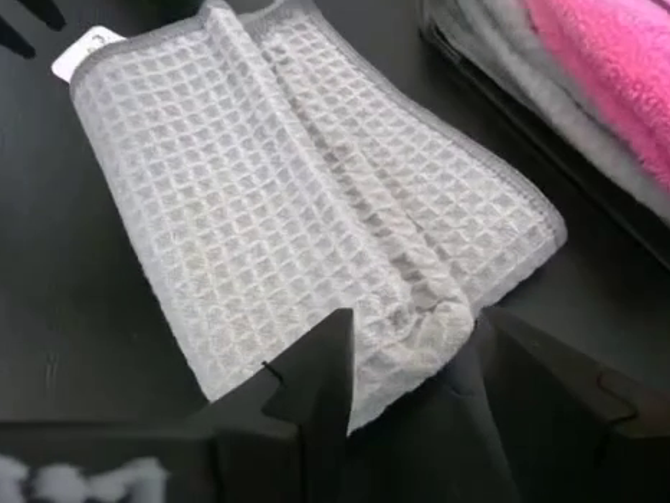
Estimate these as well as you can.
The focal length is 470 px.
Operator: how much do we shift the wrist sideways to center the fingers on the grey towel seen at [498, 43]
No need to be exact. Tell me briefly.
Robot: Best guess: 0.04 meters right.
Operator: left or right to line up w/ the white towel seen at [296, 214]? Tell me briefly.
Robot: Left for the white towel seen at [296, 214].
Operator: Estimate how far from the lens the white towel seen at [296, 214] is. No need to be exact. Tell me briefly.
Robot: Roughly 0.16 meters from the viewpoint.
